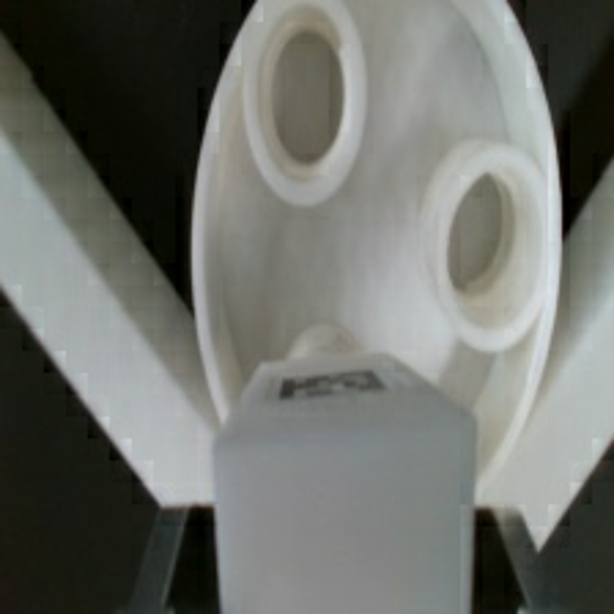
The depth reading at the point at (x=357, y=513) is 62 mm.
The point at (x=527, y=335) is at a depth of 125 mm.
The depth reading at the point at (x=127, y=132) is 142 mm.
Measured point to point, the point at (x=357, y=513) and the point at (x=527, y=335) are 85 mm apart.
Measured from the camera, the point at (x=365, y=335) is 142 mm away.
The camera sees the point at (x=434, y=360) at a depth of 142 mm.
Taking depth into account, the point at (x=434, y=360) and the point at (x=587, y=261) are 49 mm apart.
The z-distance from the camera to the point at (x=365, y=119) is 133 mm.
